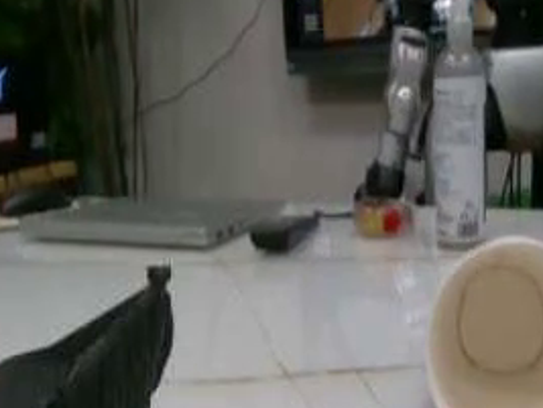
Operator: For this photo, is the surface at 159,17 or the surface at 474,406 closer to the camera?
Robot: surface at 474,406
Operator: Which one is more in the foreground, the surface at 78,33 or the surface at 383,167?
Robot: surface at 383,167
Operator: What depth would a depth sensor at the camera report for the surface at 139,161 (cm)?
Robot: 306
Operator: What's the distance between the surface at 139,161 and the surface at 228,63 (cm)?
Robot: 53
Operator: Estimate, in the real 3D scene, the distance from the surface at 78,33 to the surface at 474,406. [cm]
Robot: 269
